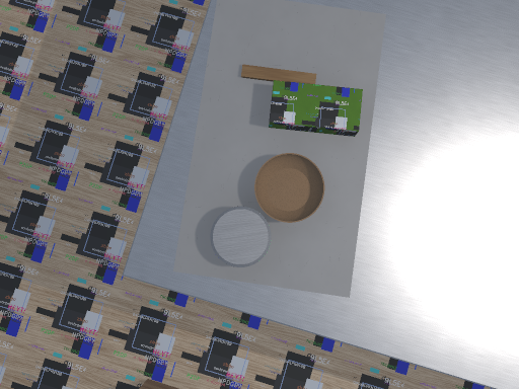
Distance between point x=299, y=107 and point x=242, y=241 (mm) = 204
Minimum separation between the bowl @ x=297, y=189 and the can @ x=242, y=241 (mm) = 5
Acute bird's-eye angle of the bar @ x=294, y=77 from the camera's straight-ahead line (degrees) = 79
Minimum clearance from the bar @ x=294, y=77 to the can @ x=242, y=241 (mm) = 193
